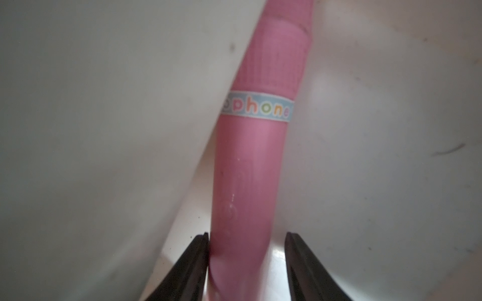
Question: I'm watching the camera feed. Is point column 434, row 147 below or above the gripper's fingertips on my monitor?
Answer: Above

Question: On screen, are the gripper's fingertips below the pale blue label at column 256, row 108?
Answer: Yes

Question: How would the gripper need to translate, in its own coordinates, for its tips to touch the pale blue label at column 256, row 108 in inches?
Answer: Right: 0.2 in, up: 2.8 in, forward: 0.3 in

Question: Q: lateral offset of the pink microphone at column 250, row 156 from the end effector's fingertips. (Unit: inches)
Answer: Right: 0.1 in

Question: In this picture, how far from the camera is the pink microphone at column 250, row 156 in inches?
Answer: 2.8 in

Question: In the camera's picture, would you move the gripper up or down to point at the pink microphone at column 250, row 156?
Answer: Up

